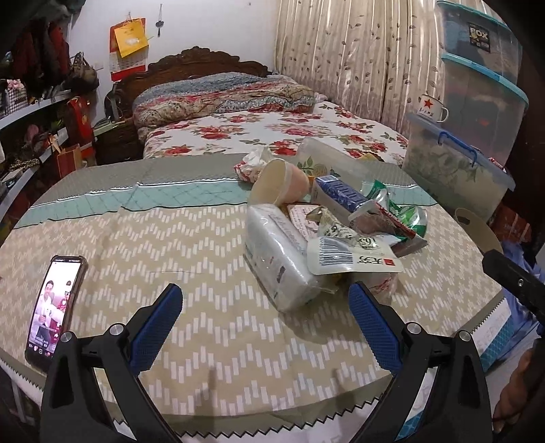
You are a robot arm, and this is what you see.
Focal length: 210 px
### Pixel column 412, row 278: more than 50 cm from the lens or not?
no

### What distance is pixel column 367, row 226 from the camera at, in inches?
Looks like 8.7 in.

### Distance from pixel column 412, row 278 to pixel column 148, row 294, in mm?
Approximately 327 mm.

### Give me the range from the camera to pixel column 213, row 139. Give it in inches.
That's 31.6 in.

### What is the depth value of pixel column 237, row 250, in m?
Roughly 0.249 m from the viewpoint.

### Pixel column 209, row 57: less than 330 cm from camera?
yes

